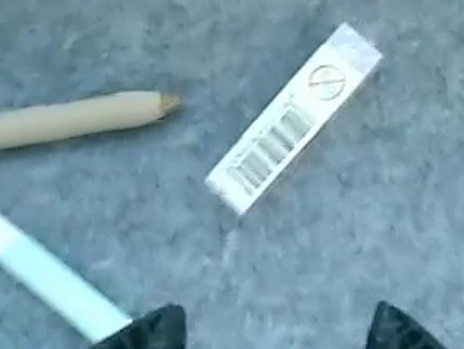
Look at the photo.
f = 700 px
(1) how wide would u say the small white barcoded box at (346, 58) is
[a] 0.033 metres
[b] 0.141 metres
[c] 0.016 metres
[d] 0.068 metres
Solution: c
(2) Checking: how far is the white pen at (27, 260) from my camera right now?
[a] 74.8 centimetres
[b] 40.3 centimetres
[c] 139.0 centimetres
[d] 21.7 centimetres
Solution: d
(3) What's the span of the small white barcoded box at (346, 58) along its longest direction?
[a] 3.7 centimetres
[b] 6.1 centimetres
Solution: b
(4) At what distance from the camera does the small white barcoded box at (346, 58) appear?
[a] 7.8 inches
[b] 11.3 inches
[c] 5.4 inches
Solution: a
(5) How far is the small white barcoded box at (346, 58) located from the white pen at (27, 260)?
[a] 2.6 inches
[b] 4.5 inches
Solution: b
